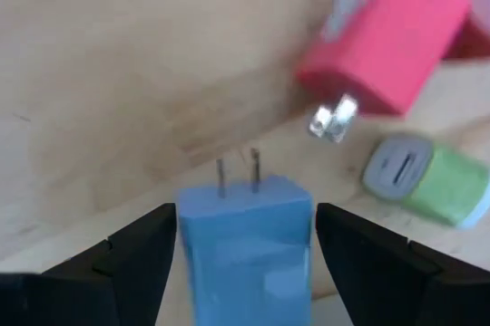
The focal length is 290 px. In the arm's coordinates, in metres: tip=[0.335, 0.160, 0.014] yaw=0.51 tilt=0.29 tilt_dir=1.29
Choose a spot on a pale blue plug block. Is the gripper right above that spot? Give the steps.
Pale blue plug block: at (245, 237)
Spot straight below the gripper: (245, 214)
Gap right in the picture ≈ -0.005 m
Gap up in the picture ≈ -0.002 m
Picture right, in the arm's axes = (cos(yaw), sin(yaw)) = (cos(0.51), sin(0.51)) = (0.873, 0.488)
Picture up, in the arm's axes = (-sin(yaw), cos(yaw)) = (-0.488, 0.873)
Move = gap right · picture right + gap up · picture up = -0.005 · (0.873, 0.488) + (-0.002) · (-0.488, 0.873) = (-0.003, -0.004) m
Target = tip + move = (0.335, 0.160) + (-0.003, -0.004) = (0.332, 0.156) m
Distance to move = √((-0.003)² + (-0.004)²) = 0.005 m
Lined up (within 0.02 m)? 0.005 < 0.02, so yes
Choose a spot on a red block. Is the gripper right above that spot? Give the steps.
Red block: at (388, 50)
Spot straight below the gripper: (245, 214)
Gap right in the picture ≈ 0.033 m
Gap up in the picture ≈ 0.054 m
Picture right, in the arm's axes = (cos(yaw), sin(yaw)) = (cos(0.51), sin(0.51)) = (0.873, 0.488)
Picture up, in the arm's axes = (-sin(yaw), cos(yaw)) = (-0.488, 0.873)
Move = gap right · picture right + gap up · picture up = 0.033 · (0.873, 0.488) + 0.054 · (-0.488, 0.873) = (0.002, 0.063) m
Target = tip + move = (0.335, 0.160) + (0.002, 0.063) = (0.337, 0.223) m
Distance to move = √(0.002² + 0.063²) = 0.063 m
Lined up (within 0.02 m)? 0.063 ≥ 0.02, so no
